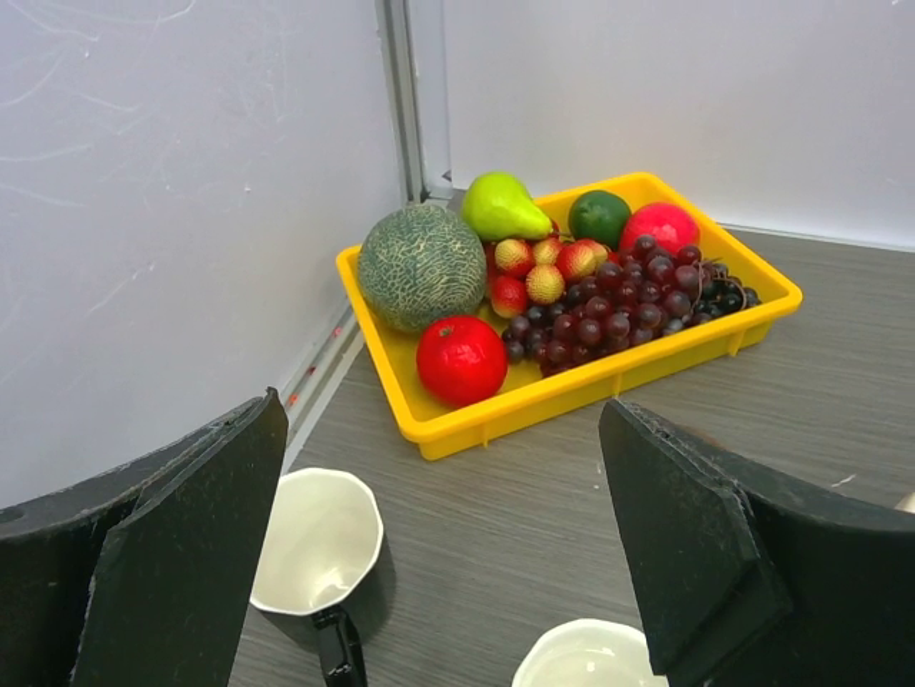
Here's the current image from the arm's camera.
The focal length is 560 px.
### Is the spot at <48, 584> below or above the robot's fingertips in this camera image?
below

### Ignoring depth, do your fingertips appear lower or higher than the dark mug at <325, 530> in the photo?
higher

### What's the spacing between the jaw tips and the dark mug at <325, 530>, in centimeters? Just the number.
24.9

